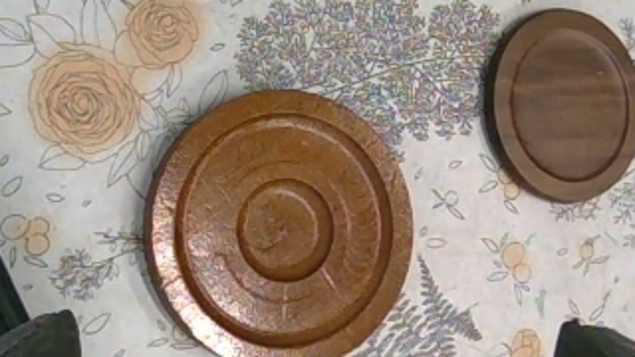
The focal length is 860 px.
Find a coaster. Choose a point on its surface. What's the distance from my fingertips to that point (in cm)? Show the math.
Where the fingertips would meet: at (318, 347), depth ≈ 14.9 cm
Coaster: at (276, 205), depth ≈ 33.5 cm
Ahead = object depth - fingertip depth = 33.5 - 14.9 = 18.6 cm
Right of the fingertips ≈ -1.9 cm
Down from the fingertips ≈ -3.2 cm
Total distance = sqrt(ahead^2 + right^2 + down^2) = sqrt(18.6^2 + (-1.9)^2 + (-3.2)^2) = 19.0 cm
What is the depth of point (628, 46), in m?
0.418
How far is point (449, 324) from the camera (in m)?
0.376
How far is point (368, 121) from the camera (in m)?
0.357
